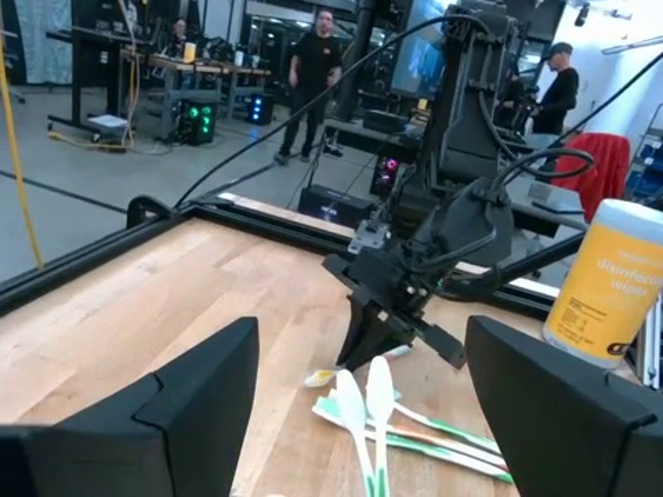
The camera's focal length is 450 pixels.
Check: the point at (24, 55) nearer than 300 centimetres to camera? No
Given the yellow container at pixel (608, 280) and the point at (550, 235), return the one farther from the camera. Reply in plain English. Between the point at (550, 235) and the yellow container at pixel (608, 280), the one that lies farther from the camera is the point at (550, 235).
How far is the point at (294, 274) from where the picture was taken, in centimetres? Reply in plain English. From the lens, the point at (294, 274) is about 67.0 centimetres away.
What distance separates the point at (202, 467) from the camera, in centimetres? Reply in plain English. The camera is separated from the point at (202, 467) by 7.1 centimetres.
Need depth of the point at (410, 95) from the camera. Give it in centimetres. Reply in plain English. The point at (410, 95) sits 133.6 centimetres from the camera.
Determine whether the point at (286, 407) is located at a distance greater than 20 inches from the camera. No
